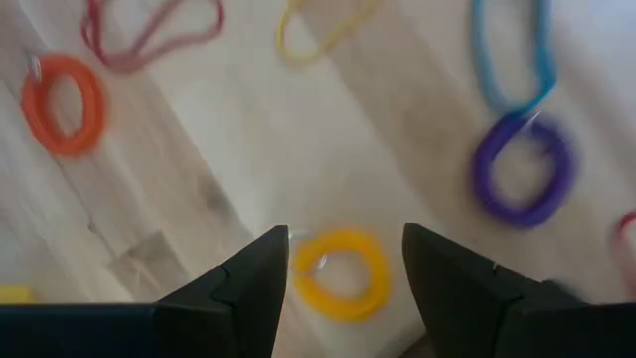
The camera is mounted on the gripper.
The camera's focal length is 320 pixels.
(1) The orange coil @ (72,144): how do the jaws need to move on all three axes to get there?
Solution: 15.3 cm to the left; 1.3 cm up; 8.3 cm forward
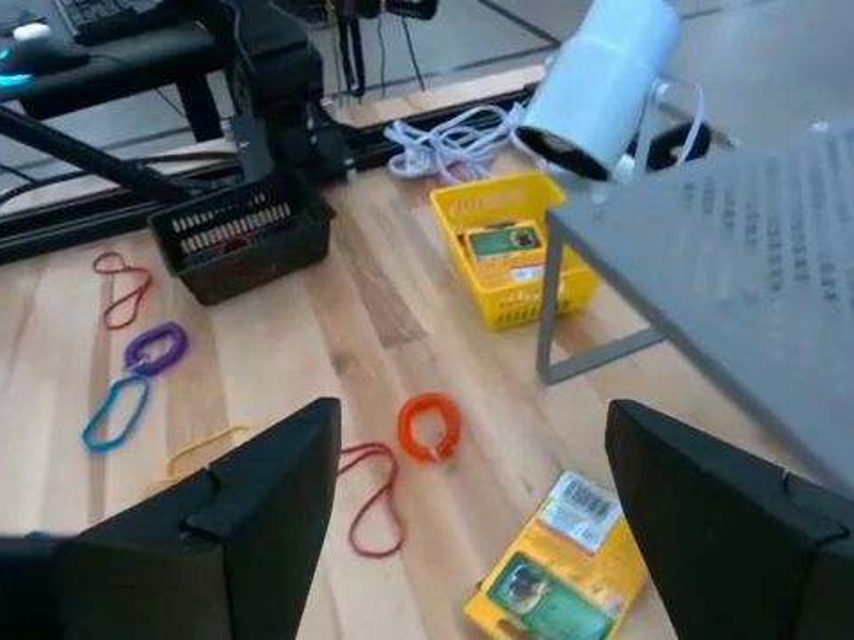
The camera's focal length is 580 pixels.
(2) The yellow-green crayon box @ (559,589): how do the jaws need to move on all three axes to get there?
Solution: 6.6 cm to the right; 19.6 cm down; 15.3 cm forward
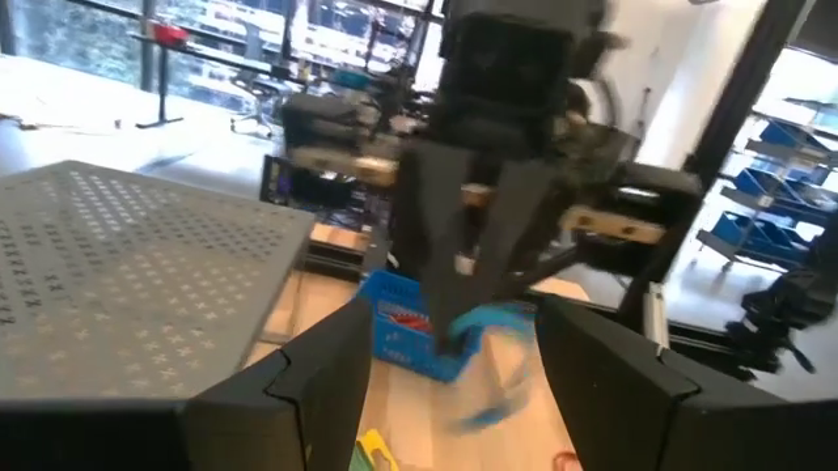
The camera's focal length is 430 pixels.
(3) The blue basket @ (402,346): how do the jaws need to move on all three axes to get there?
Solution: 3.2 cm to the left; 21.4 cm down; 30.2 cm forward
